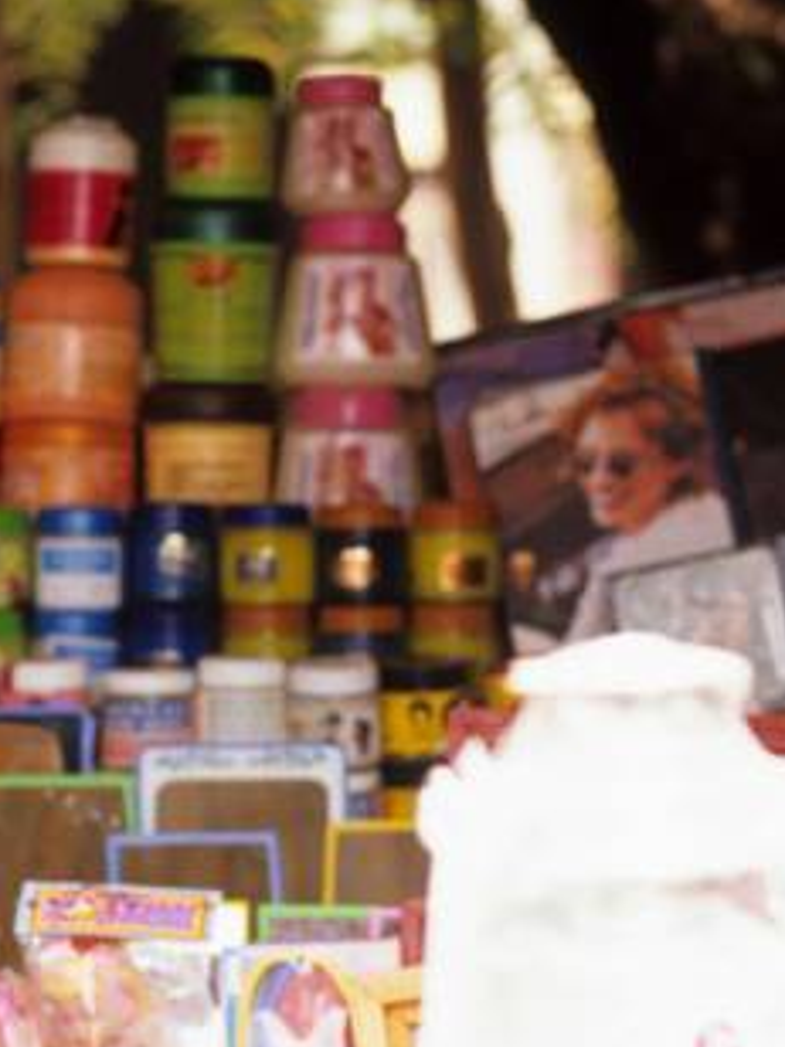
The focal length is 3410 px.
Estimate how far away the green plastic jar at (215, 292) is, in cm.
475.4
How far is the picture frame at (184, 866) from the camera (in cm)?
392.8
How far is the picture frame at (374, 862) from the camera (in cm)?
391.6
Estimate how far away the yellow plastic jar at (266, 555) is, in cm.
460.9
